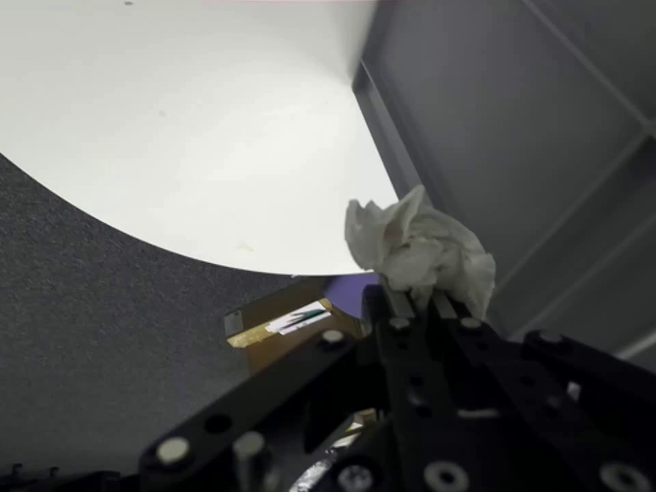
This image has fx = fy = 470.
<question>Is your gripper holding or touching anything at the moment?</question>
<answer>Yes, it appears to be holding a crumpled white piece of tissue or paper at its tip.</answer>
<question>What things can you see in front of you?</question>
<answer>I can see a white rounded tabletop, a crumpled white tissue or paper, a brown cardboard box, something purple, grey panels and a dark grey carpet-like floor.</answer>
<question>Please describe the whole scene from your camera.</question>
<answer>A white surface with a curved edge fills the upper left of my view, above a dark grey, carpet-like floor. Grey panels stand on the right, and a brown cardboard box and something purple show beneath the white surface's edge. My black gripper reaches in from the lower right, with a crumpled white piece of tissue or paper at its tip.</answer>
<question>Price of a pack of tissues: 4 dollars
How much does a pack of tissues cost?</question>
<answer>A pack of tissues costs 4 dollars.</answer>
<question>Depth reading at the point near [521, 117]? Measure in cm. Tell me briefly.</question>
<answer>31.3 cm or so.</answer>
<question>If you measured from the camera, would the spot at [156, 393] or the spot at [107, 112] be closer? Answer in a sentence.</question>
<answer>That's the spot at [107, 112].</answer>
